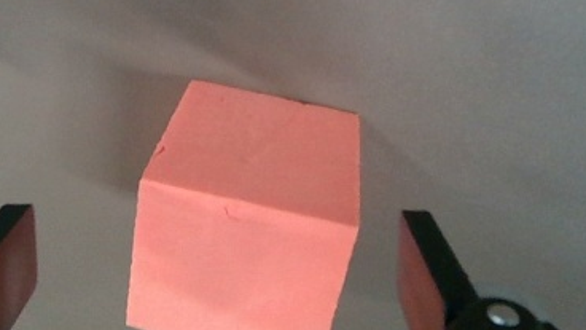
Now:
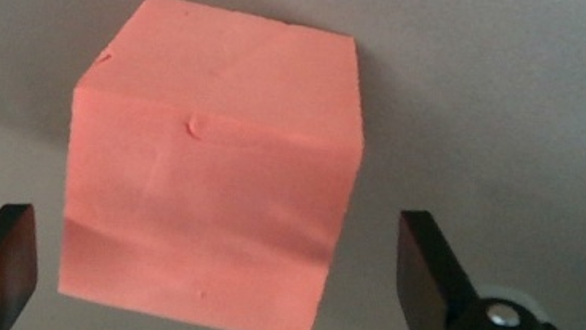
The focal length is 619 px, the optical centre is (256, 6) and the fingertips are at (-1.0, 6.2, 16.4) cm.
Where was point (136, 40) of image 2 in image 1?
[183, 131]
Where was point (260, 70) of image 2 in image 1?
[281, 157]
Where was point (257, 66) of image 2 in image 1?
[278, 152]
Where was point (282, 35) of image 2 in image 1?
[299, 117]
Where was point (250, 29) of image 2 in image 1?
[273, 113]
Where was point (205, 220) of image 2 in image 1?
[239, 277]
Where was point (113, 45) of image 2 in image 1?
[166, 137]
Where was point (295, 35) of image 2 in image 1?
[309, 116]
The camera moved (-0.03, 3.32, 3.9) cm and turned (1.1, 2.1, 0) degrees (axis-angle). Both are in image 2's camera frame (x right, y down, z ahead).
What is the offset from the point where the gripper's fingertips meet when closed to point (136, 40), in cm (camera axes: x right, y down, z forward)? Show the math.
Same point in image 1: (183, 131)
Lens distortion: small
Without the rotation = (183, 131) rotated by (-1.1, -2.1, 0) degrees = (160, 144)
Shift in y = 144 - 40 = 104 px
Pixels from centre = 144 - 6 = 138 px
Depth = (focal length * move down - pixels from centre * move ahead) / shift = (619 * 3.32 - 138 * 3.9) / 104 = (2055.08 - 538.2) / 104 = 1516.88 / 104 = 14.6 cm
Right of the camera = (x - centre x) * depth / focal length = (136 - 256) * 14.6 / 619 = -2.8 cm
Down from the camera = (y - centre y) * depth / focal length = (40 - 6) * 14.6 / 619 = 0.8 cm
Offset = (right, down, depth) - fingertips = (-2.8, 0.8, 14.6) - (-1.0, 6.2, 16.4) = (-1.8, -5.4, -1.8) cm
Between the fingers? no
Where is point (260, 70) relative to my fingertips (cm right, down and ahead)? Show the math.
Same point in image 1: (281, 157)
Lens distortion: small
Without the rotation = (281, 157) rotated by (-1.1, -2.1, 0) degrees = (258, 170)
Shift in y = 170 - 70 = 100 px
Pixels from centre = 170 - 6 = 164 px
Depth = (focal length * move down - pixels from centre * move ahead) / shift = (619 * 3.32 - 164 * 3.9) / 100 = (2055.08 - 639.6) / 100 = 1415.48 / 100 = 14.2 cm
Right of the camera = (x - centre x) * depth / focal length = (260 - 256) * 14.2 / 619 = 0.1 cm
Down from the camera = (y - centre y) * depth / focal length = (70 - 6) * 14.2 / 619 = 1.5 cm
Offset = (right, down, depth) - fingertips = (0.1, 1.5, 14.2) - (-1.0, 6.2, 16.4) = (1.1, -4.7, -2.2) cm
Between the fingers? no
